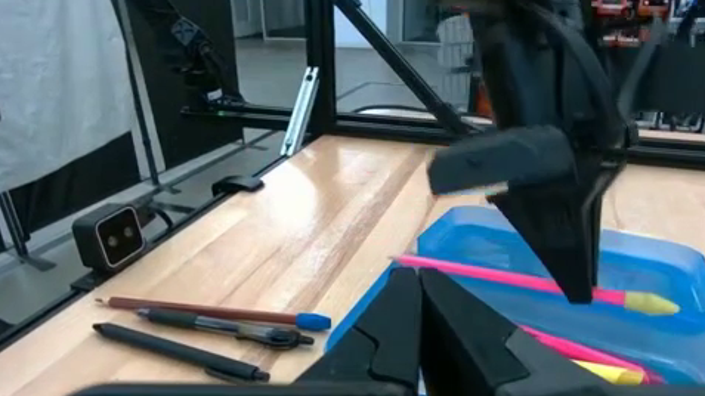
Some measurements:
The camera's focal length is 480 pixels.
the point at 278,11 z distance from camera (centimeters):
464.4
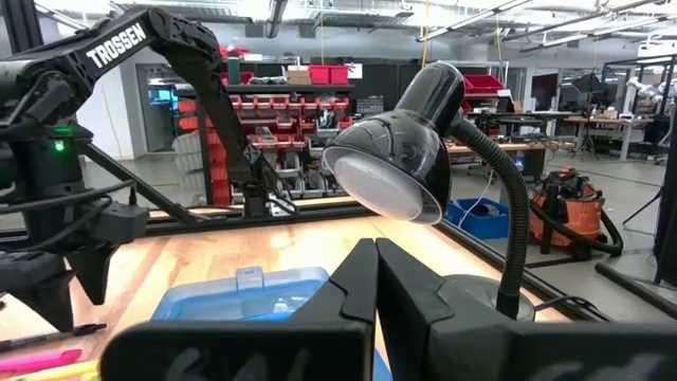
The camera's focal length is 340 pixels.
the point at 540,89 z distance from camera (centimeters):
355.8
